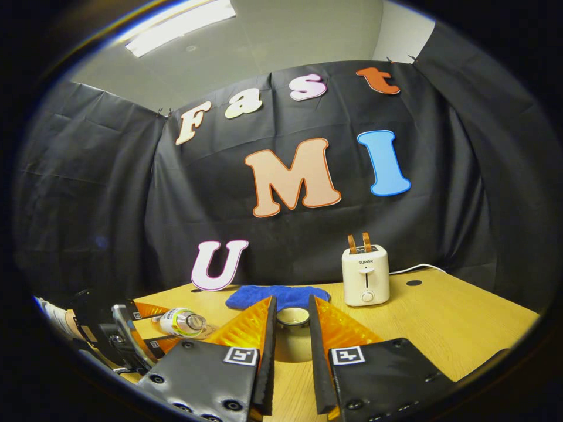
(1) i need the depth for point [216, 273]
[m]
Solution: approx. 0.836 m
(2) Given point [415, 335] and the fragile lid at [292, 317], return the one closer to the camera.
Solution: the fragile lid at [292, 317]
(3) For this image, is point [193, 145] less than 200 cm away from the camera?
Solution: yes
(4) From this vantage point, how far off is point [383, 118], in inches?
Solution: approx. 26.8 in
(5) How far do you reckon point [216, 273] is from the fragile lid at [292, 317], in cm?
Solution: approx. 83.4 cm
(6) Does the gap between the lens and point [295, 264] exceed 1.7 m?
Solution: no
